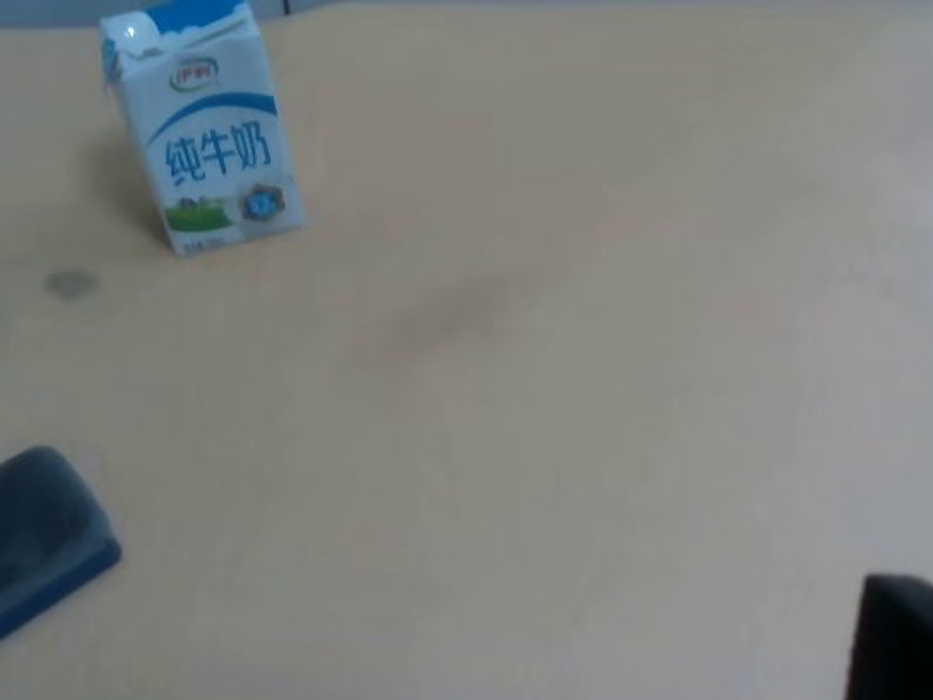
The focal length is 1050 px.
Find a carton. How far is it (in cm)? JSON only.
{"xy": [187, 60], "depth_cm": 44.5}
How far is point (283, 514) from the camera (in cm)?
42.9
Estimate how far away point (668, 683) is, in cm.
38.7
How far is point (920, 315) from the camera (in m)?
0.49
